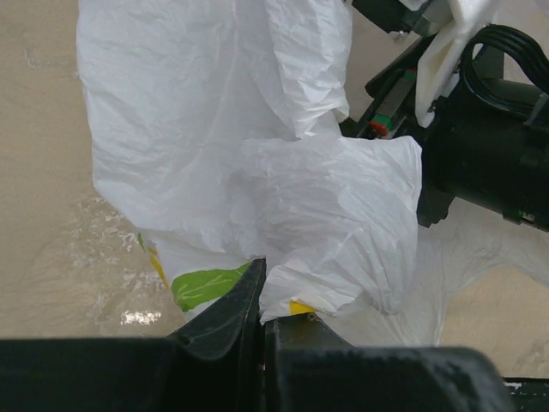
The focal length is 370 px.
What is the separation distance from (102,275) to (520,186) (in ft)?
0.93

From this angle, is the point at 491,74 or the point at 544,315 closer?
the point at 491,74

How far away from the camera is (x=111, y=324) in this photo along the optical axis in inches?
11.46

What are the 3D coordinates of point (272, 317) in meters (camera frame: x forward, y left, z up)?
(0.092, 0.000, -0.028)

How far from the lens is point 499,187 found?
0.15 meters

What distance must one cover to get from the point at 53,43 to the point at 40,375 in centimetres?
32.9

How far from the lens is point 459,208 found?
30.6 centimetres

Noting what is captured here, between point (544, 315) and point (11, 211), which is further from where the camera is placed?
point (544, 315)

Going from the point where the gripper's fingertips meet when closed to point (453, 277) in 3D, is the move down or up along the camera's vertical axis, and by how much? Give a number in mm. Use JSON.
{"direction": "down", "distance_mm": 36}

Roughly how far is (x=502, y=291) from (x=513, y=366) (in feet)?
0.23

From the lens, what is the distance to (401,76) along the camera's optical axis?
0.490 feet

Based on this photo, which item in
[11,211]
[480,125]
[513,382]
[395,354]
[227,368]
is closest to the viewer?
[395,354]

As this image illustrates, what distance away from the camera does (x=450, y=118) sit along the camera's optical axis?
0.15m

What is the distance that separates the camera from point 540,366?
1.049 feet

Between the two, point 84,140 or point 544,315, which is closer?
point 84,140

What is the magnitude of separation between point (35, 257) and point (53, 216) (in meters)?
0.03

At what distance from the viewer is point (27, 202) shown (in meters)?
0.29

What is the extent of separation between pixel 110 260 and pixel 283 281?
230 millimetres

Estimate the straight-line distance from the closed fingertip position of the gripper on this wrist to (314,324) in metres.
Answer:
0.06

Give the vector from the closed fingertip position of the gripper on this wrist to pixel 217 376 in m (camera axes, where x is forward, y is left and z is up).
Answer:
(-0.103, 0.005, 0.004)

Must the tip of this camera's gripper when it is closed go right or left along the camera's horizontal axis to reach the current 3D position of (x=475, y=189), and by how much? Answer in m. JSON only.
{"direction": "right", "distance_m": 0.089}

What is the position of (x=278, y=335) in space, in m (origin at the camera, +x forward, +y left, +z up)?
(0.078, -0.001, -0.027)

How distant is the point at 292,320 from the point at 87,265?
0.25 meters

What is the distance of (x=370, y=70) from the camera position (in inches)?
12.07

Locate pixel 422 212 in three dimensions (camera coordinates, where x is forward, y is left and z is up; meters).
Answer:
(0.193, -0.079, -0.003)

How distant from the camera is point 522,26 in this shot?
31.5cm

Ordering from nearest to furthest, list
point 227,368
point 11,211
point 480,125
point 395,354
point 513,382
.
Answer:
1. point 395,354
2. point 227,368
3. point 480,125
4. point 11,211
5. point 513,382
